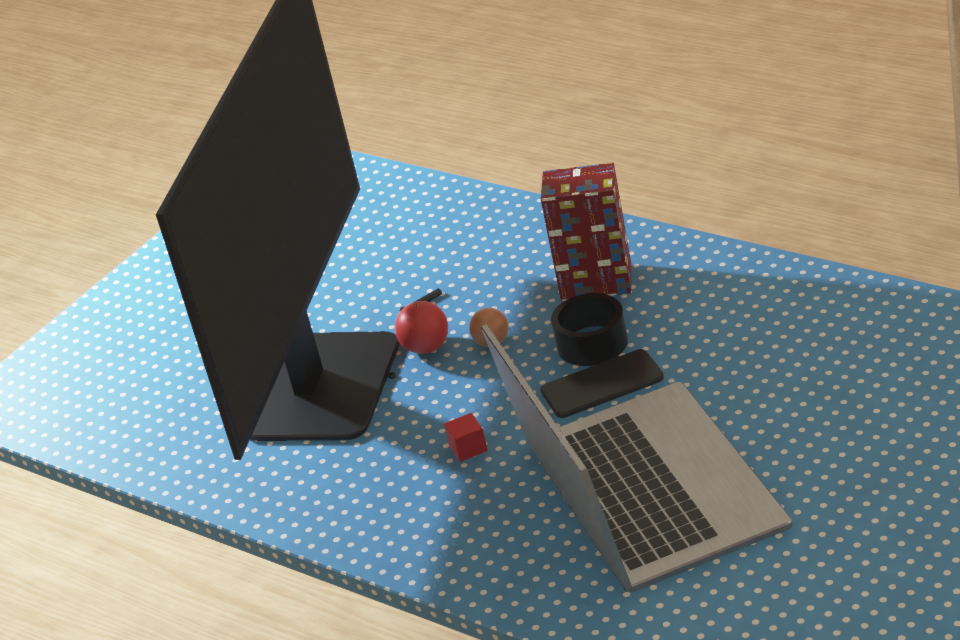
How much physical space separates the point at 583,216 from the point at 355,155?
1.974ft

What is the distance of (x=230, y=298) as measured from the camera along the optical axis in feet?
8.571

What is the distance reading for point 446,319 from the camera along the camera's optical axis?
293.3 cm

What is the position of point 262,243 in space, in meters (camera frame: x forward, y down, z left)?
(2.715, -0.094, 0.267)

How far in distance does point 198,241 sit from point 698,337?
0.704 m

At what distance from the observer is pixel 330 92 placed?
2.965 metres

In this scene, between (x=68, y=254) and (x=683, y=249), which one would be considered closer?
(x=683, y=249)

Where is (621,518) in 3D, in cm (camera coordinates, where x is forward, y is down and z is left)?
(259.3, 23.2, -16.6)

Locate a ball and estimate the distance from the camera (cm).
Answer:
[493,321], 290.0 cm

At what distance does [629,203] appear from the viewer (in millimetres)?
4359

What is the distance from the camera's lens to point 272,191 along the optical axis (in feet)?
9.026

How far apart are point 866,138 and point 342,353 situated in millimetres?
1761

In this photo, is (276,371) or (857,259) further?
(857,259)

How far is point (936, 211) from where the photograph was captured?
414.8cm

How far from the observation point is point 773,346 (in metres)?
2.823

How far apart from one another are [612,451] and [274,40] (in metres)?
0.663

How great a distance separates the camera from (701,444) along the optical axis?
105.32 inches

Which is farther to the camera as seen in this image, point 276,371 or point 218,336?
point 276,371
